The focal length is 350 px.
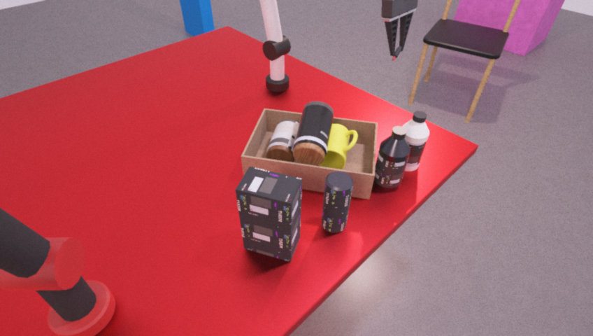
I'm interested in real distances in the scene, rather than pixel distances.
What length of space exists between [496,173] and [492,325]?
2.977ft

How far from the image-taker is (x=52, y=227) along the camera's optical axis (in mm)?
743

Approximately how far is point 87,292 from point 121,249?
148 mm

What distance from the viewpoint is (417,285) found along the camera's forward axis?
144.3cm

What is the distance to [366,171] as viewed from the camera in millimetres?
878

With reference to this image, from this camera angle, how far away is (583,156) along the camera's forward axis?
6.746 ft

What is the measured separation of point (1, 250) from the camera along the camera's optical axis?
40.4 cm

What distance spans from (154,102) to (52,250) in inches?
27.83

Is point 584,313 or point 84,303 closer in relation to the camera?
point 84,303

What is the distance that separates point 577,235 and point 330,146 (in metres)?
1.51

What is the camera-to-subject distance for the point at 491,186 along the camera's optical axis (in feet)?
6.12

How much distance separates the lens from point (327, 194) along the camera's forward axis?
0.68 m

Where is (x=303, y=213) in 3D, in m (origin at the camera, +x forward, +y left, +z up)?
(0.778, -0.016, -0.101)

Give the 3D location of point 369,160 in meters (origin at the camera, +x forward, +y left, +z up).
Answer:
(0.907, -0.187, 0.019)

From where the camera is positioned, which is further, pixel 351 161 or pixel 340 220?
pixel 351 161

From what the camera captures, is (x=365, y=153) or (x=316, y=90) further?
(x=316, y=90)

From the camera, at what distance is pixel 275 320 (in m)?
0.60
